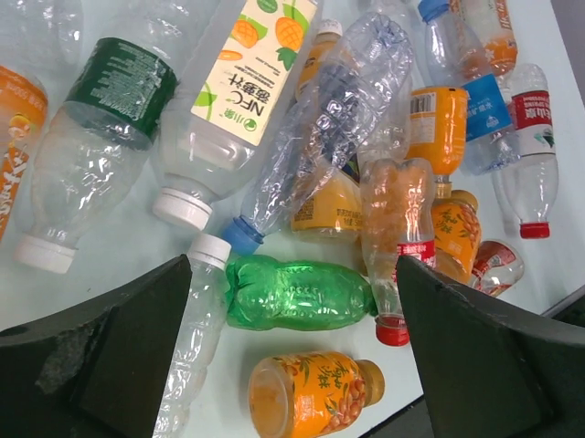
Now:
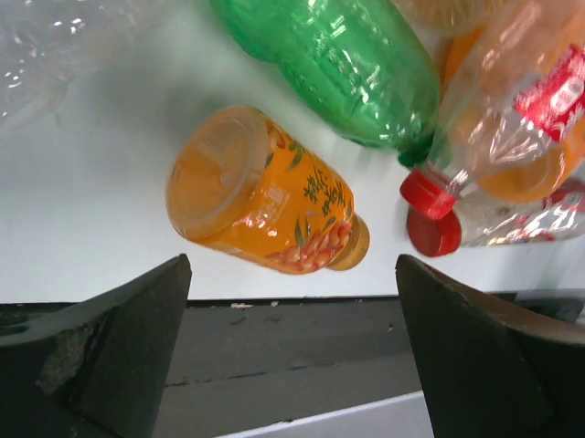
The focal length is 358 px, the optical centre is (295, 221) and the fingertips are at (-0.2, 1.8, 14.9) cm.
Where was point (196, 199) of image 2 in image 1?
[270, 421]
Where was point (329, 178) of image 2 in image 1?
[330, 365]
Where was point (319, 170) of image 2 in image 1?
[322, 366]
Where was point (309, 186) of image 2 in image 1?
[321, 381]
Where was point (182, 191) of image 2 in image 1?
[260, 416]
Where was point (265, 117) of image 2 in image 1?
[280, 361]
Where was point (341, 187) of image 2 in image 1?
[340, 363]
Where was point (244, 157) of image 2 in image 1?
[279, 386]
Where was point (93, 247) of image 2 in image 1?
out of view
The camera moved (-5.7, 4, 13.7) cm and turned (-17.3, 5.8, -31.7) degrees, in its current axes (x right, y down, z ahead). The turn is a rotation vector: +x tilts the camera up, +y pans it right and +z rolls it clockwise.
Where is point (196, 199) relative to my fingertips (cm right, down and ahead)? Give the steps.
Match in image 1: (270, 421)
Lens distortion: small
With the camera's turn undone = (270, 421) rotated by (17.3, -5.8, 31.7) degrees = (173, 257)
Parallax in y = 257 - 199 = 58 px
Pixels from centre = 257 - 221 = 36 px
Depth = (focal length * move down - pixels from centre * move ahead) / parallax = (358 * 4 - 36 * 13.7) / 58 = (1432 - 493.2) / 58 = 938.8 / 58 = 16.2 cm
Right of the camera = (x - centre x) * depth / focal length = (196 - 295) * 16.2 / 358 = -4.5 cm
Down from the camera = (y - centre y) * depth / focal length = (199 - 221) * 16.2 / 358 = -1.0 cm
Offset = (right, down, depth) - fingertips = (-4.5, -1.0, 16.2) - (-0.2, 1.8, 14.9) = (-4.3, -2.8, 1.3) cm
If I closed now, would that point be between the fingertips? no
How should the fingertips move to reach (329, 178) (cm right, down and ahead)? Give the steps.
Match in image 1: (330, 365)
Lens distortion: small
With the camera's turn undone = (330, 365) rotated by (17.3, -5.8, 31.7) degrees = (247, 243)
Parallax in x = 247 - 329 = -82 px
Pixels from centre = 247 - 295 = -48 px
Depth = (focal length * move right - pixels from centre * move ahead) / parallax = (358 * (-5.7) - (-48) * 13.7) / (-82) = (-2040.6 - (-657.6)) / (-82) = -1383 / (-82) = 16.9 cm
Right of the camera = (x - centre x) * depth / focal length = (329 - 295) * 16.9 / 358 = 1.6 cm
Down from the camera = (y - centre y) * depth / focal length = (178 - 221) * 16.9 / 358 = -2.0 cm
Offset = (right, down, depth) - fingertips = (1.6, -2.0, 16.9) - (-0.2, 1.8, 14.9) = (1.8, -3.8, 2.0) cm
If I closed now, would that point be between the fingertips? no
